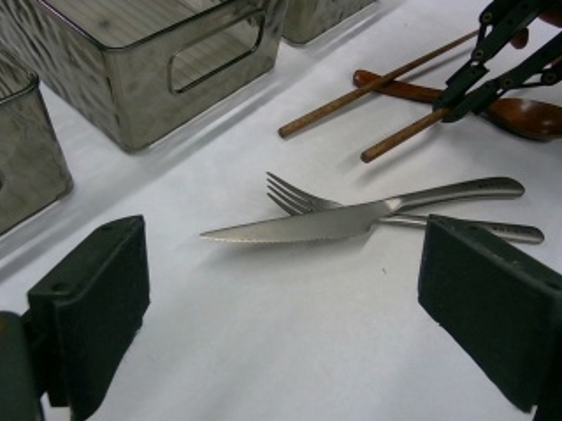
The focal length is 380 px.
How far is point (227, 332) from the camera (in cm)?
19.2
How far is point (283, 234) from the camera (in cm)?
20.9
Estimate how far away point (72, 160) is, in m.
0.237
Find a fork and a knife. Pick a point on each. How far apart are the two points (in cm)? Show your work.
Fork: pixel (297, 202), depth ≈ 23.3 cm
Knife: pixel (341, 223), depth ≈ 22.4 cm
Gap in the image plane ≈ 2.8 cm
Depth gap = 23.3 - 22.4 = 0.9 cm
Distance = sqrt(gap in the image plane^2 + depth gap^2) = sqrt(2.8^2 + 0.9^2) = 2.9 cm
